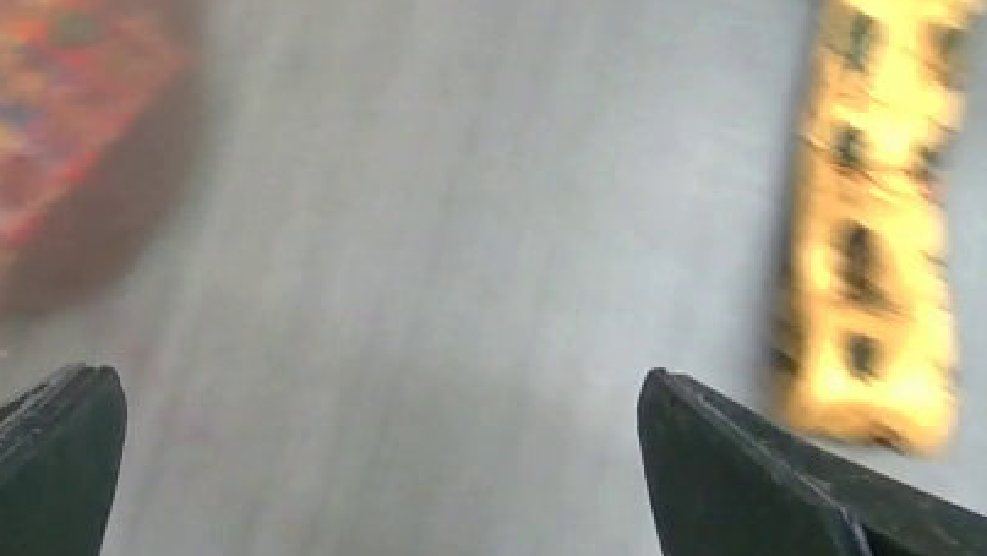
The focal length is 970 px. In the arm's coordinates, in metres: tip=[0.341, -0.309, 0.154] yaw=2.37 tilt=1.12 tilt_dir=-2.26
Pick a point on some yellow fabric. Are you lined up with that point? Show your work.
Yellow fabric: pixel (865, 341)
Where the gripper would land, going straight down: (463, 443)
Gap right in the picture ~ 0.104 m
Gap up in the picture ~ 0.022 m
Picture right, in the arm's axes = (cos(yaw), sin(yaw)) = (cos(2.37), sin(2.37)) = (-0.717, 0.697)
Picture up, in the arm's axes = (-sin(yaw), cos(yaw)) = (-0.697, -0.717)
Move = gap right * picture right + gap up * picture up = 0.104 * (-0.717, 0.697) + 0.022 * (-0.697, -0.717) = (-0.090, 0.057) m
Goal = tip + move = (0.341, -0.309) + (-0.090, 0.057) = (0.251, -0.252) m
Distance to move = sqrt((-0.090)**2 + 0.057**2) = 0.107 m
Lined up (within 0.02 m)? 0.107 >= 0.02, so no
